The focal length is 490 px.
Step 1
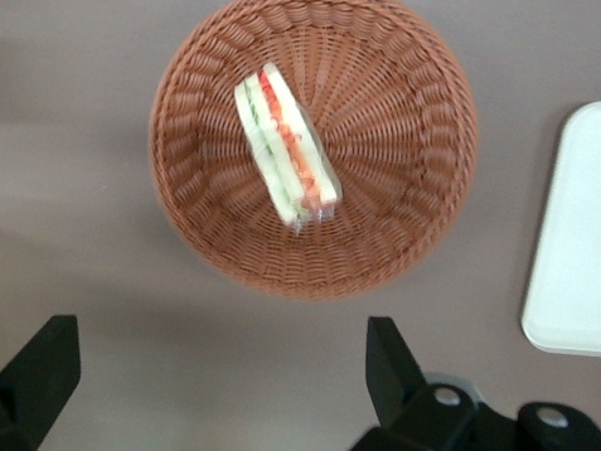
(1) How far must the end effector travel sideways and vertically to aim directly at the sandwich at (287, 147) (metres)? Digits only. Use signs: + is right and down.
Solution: (0.034, -0.028)
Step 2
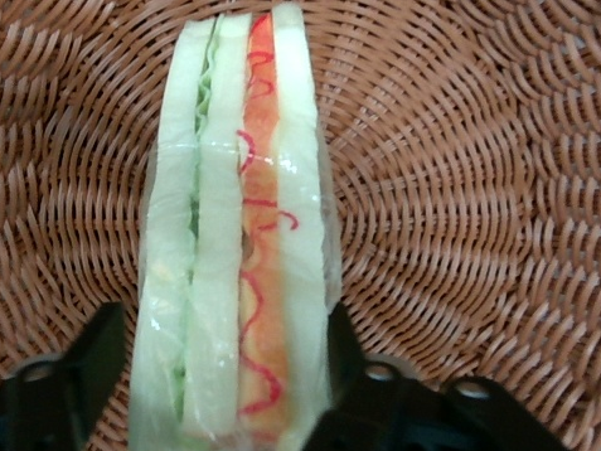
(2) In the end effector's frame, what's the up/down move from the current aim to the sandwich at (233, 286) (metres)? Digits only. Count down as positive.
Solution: -0.031
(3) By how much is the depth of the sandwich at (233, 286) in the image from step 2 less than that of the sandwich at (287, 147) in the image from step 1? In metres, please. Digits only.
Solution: 0.277
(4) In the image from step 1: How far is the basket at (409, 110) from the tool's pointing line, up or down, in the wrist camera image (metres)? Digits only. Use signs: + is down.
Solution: -0.055
